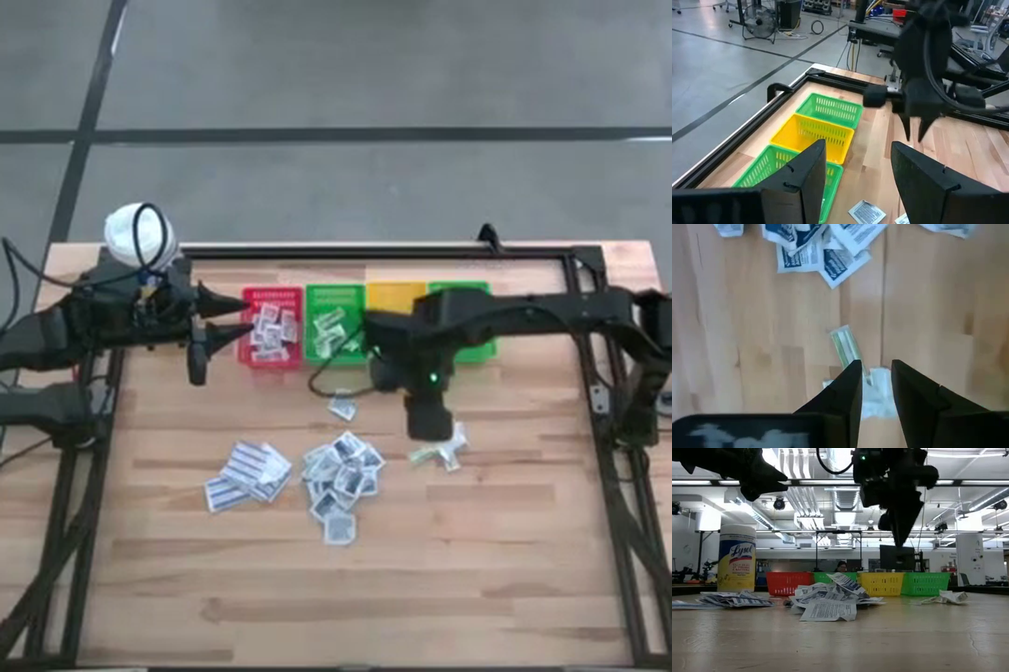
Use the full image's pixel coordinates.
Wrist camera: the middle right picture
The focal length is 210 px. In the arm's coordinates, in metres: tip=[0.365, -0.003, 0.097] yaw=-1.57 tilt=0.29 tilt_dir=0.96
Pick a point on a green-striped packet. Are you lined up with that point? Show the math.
Green-striped packet: pixel (846, 348)
Going straight down, the gripper lands at: (897, 334)
Error right in the image: about -0.052 m
Error up in the image: about -0.017 m
Image right, in the arm's axes = (cos(yaw), sin(yaw)) = (cos(-1.57), sin(-1.57)) = (0.001, -1.000)
Image up, in the arm's axes = (-sin(yaw), cos(yaw)) = (1.000, 0.001)
Move = error right * image right + error up * image up = -0.052 * (0.001, -1.000) + (-0.017) * (1.000, 0.001) = (-0.017, 0.052) m
Goal = tip + move = (0.365, -0.003) + (-0.017, 0.052) = (0.348, 0.049) m
Length of the move = sqrt((-0.017)^2 + 0.052^2) = 0.055 m
Lined up (within 0.02 m)? 0.055 >= 0.02, so no
